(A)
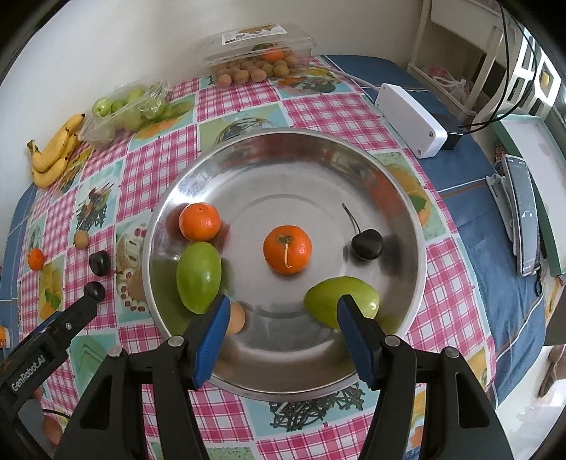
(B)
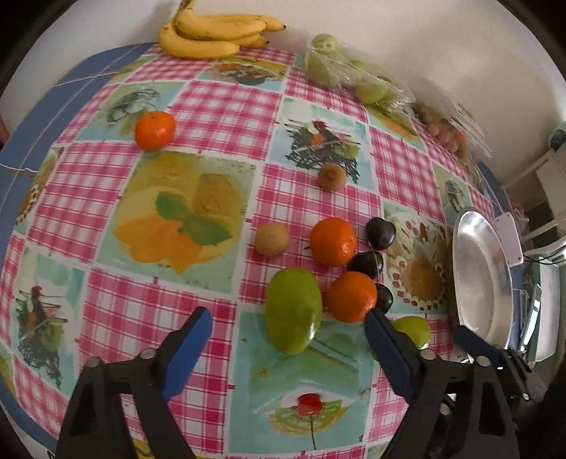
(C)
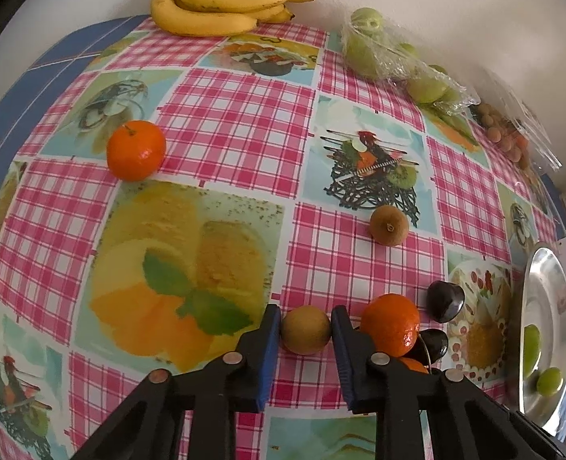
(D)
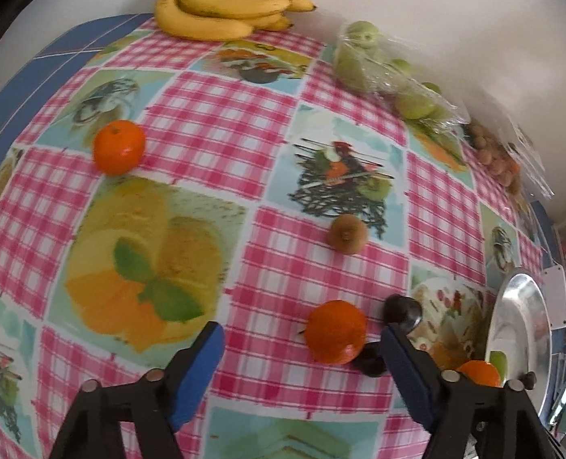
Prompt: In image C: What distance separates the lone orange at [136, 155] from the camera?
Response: Around 11.8 cm.

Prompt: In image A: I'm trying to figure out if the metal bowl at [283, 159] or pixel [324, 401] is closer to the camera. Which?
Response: Pixel [324, 401] sits closer.

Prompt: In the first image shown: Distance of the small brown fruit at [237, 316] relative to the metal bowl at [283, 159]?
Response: Somewhere around 15.3 cm.

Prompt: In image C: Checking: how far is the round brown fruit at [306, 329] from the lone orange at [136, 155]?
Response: Roughly 13.0 cm in a straight line.

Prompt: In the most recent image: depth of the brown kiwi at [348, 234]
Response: 14.6 cm.

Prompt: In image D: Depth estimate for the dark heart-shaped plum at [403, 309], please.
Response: The depth is 13.5 cm.

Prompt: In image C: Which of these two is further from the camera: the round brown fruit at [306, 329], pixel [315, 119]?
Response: Pixel [315, 119] is deeper.

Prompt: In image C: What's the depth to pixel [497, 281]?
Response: 16.5 cm or so.

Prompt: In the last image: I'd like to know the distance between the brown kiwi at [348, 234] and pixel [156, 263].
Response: Somewhere around 11.7 cm.

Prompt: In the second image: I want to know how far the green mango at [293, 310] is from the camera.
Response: The depth is 11.9 cm.

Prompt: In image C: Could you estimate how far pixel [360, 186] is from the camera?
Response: Around 16.9 cm.

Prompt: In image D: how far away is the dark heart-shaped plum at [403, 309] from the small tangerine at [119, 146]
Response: I'd say 20.5 cm.

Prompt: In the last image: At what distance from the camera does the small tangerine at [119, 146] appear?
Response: 12.5 cm from the camera.

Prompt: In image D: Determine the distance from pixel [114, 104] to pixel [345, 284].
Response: I'd say 25.2 cm.

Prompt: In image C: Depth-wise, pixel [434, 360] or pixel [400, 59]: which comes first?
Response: Should be pixel [434, 360].

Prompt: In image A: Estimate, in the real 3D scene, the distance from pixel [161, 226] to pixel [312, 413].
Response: ~20.2 cm

